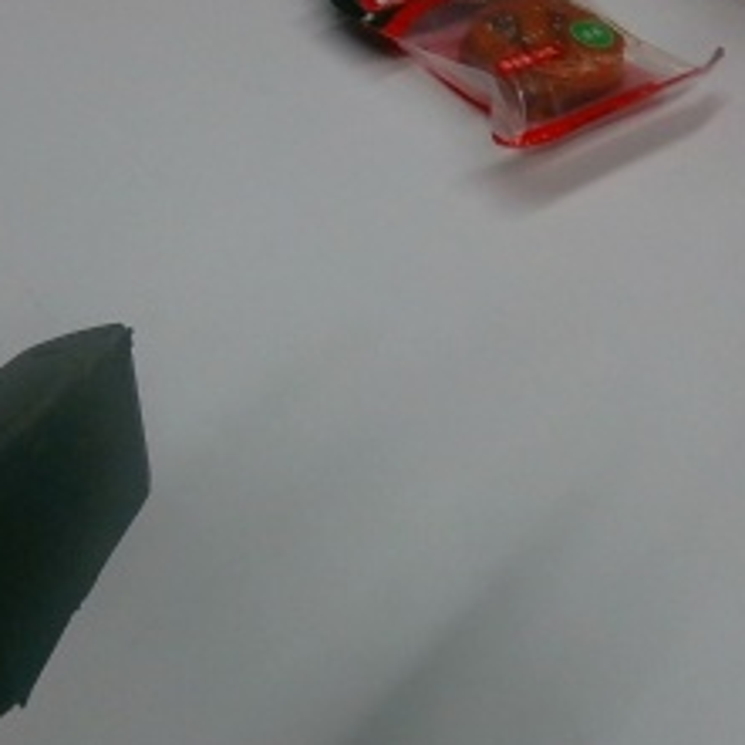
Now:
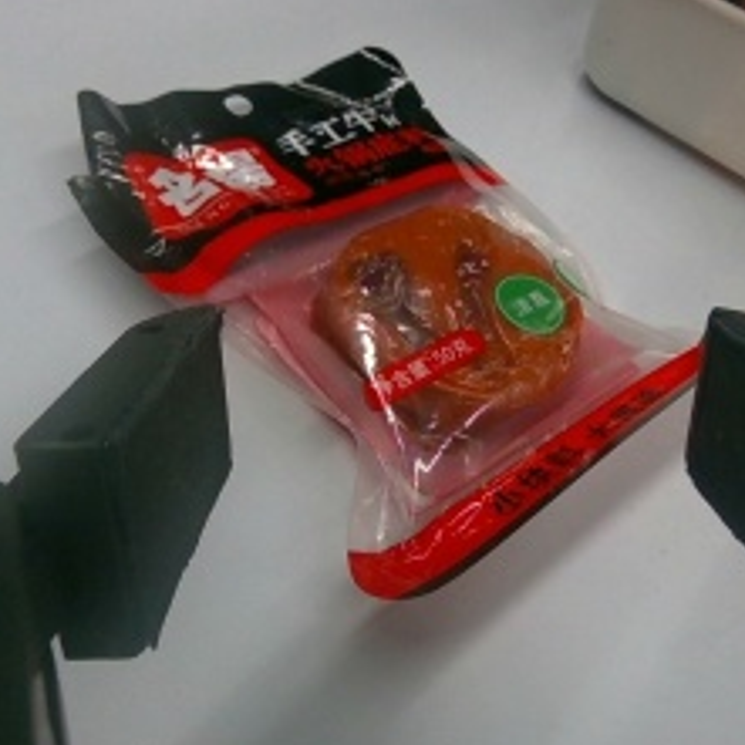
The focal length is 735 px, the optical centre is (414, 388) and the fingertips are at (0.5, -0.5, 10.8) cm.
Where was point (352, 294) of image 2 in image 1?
[485, 30]
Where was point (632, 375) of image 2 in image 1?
[660, 78]
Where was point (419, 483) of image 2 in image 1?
[528, 112]
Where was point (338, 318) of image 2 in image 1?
[477, 45]
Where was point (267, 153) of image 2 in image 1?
out of view
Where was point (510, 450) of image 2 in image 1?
[580, 104]
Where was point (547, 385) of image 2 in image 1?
[604, 72]
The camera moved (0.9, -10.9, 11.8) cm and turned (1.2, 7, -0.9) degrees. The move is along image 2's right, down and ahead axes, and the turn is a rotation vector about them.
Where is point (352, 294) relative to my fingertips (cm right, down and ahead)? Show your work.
In image 1: (485, 30)
Lens distortion: small
Without the rotation = (485, 30) rotated by (-1.2, -7, 0.9) degrees = (400, 51)
Parallax in y = 51 - 294 = -243 px
Pixels from centre = 51 - 388 = -337 px
Depth = (focal length * move down - pixels from centre * move ahead) / parallax = (735 * (-10.9) - (-337) * 11.8) / (-243) = (-8011.5 - (-3976.6)) / (-243) = -4034.9 / (-243) = 16.6 cm
Right of the camera = (x - centre x) * depth / focal length = (352 - 414) * 16.6 / 735 = -1.4 cm
Down from the camera = (y - centre y) * depth / focal length = (294 - 388) * 16.6 / 735 = -2.1 cm
From the fingertips = (right, down, depth) - fingertips = (-1.4, -2.1, 16.6) - (0.5, -0.5, 10.8) = (-1.9, -1.6, 5.8) cm
Would the fingertips close on that exact spot? no
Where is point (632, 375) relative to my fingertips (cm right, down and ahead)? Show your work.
In image 1: (660, 78)
Lens distortion: small
Without the rotation = (660, 78) rotated by (-1.2, -7, 0.9) degrees = (566, 109)
Parallax in y = 109 - 375 = -266 px
Pixels from centre = 109 - 388 = -279 px
Depth = (focal length * move down - pixels from centre * move ahead) / parallax = (735 * (-10.9) - (-279) * 11.8) / (-266) = (-8011.5 - (-3292.2)) / (-266) = -4719.3 / (-266) = 17.7 cm
Right of the camera = (x - centre x) * depth / focal length = (632 - 414) * 17.7 / 735 = 5.2 cm
Down from the camera = (y - centre y) * depth / focal length = (375 - 388) * 17.7 / 735 = -0.3 cm
From the fingertips = (right, down, depth) - fingertips = (5.2, -0.3, 17.7) - (0.5, -0.5, 10.8) = (4.7, 0.2, 6.9) cm
Would the fingertips close on that exact spot? no
